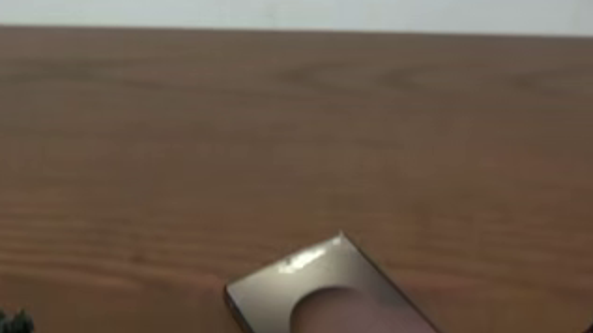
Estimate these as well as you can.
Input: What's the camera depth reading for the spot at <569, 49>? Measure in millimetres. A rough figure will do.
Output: ~576 mm.
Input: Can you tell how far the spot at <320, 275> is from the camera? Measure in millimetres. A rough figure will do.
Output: ~321 mm.
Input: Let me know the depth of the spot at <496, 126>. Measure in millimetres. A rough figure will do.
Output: ~461 mm.
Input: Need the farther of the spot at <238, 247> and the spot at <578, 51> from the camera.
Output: The spot at <578, 51>.
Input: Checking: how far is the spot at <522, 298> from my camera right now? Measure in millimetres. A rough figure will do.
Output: ~322 mm.
